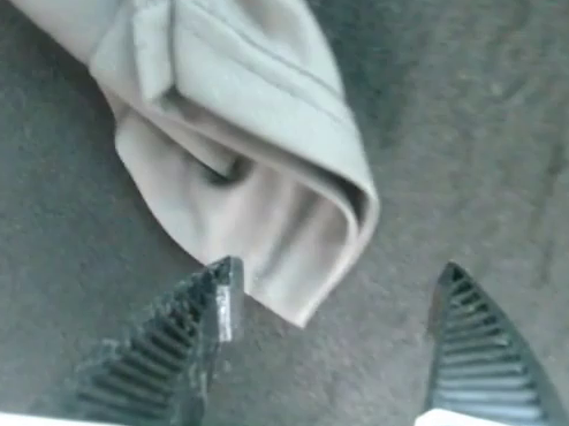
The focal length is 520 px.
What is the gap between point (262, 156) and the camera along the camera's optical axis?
5.37 inches

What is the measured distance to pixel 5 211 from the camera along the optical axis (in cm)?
16.4

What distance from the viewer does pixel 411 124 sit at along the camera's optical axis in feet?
0.50

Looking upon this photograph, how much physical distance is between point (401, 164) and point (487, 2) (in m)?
0.05

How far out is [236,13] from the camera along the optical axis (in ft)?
0.43

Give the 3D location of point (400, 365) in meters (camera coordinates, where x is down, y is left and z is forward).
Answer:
(0.051, -0.039, 0.176)

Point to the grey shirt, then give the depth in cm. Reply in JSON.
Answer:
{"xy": [241, 141], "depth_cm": 13.6}

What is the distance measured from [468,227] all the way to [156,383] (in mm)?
109

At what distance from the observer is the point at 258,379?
0.18m

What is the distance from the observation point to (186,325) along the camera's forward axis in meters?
0.11

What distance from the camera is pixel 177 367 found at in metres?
0.10

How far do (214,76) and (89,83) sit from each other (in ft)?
0.15

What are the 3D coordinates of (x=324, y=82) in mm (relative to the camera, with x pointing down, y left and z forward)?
(-34, -10, 133)

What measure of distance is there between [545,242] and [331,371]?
0.08 metres

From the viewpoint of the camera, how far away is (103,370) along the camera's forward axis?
0.09m
